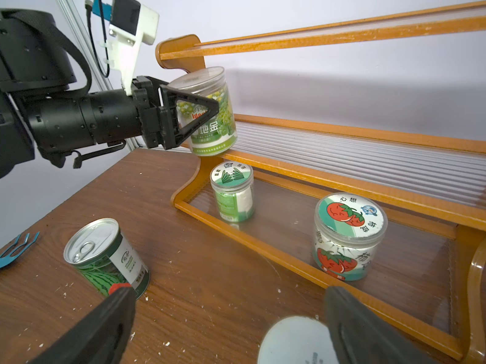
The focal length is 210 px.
I can touch the white-lidded tin at (293, 340) with my fingertips by moving 0.066 m right, 0.117 m down and 0.045 m forward.
Measured against the green-label jar at (222, 131) and the leaf-lid jar at (231, 194), the gripper tips sit closer to the green-label jar.
From the hand's current position, the tomato-lid jar at (347, 238) is to the right.
The range from the camera to the tomato-lid jar at (347, 238) is 0.252 m.
